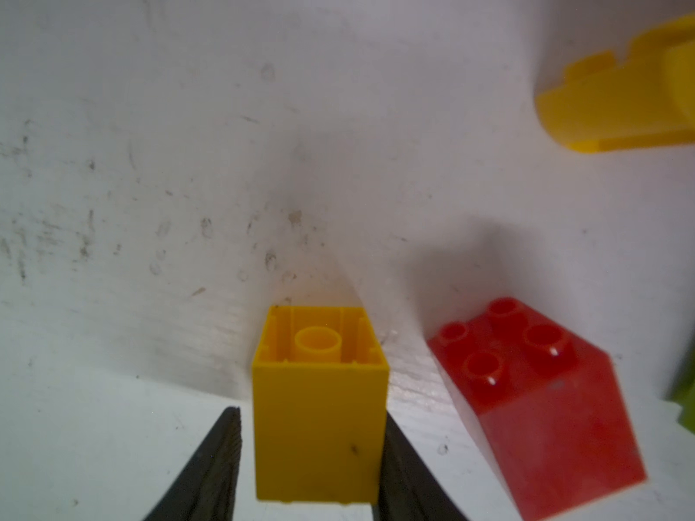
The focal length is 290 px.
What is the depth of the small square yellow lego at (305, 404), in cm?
6.8
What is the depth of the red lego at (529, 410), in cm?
6.6
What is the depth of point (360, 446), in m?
0.071
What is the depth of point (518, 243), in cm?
8.9
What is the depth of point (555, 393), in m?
0.070
